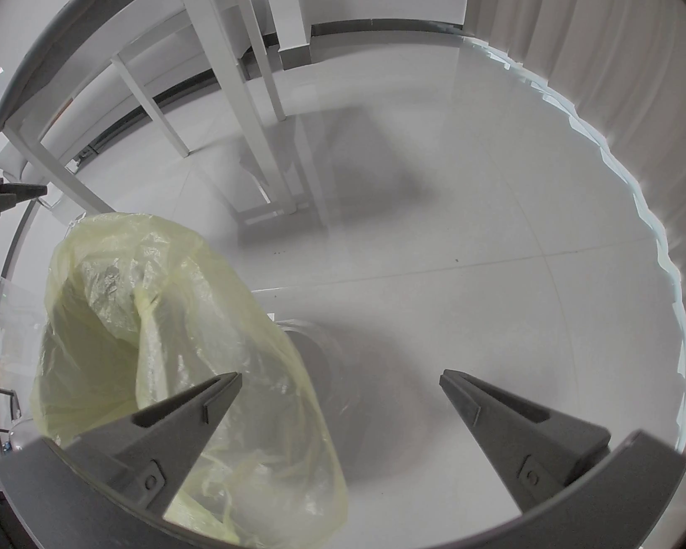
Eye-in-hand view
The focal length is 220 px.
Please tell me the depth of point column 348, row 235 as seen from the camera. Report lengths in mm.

Approximately 369 mm

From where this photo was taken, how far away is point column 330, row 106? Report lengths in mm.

Approximately 542 mm

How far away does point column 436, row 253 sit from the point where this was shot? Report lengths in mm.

Approximately 341 mm

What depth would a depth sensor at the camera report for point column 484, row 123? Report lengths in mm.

Approximately 471 mm

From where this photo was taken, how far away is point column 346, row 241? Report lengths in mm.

Approximately 364 mm

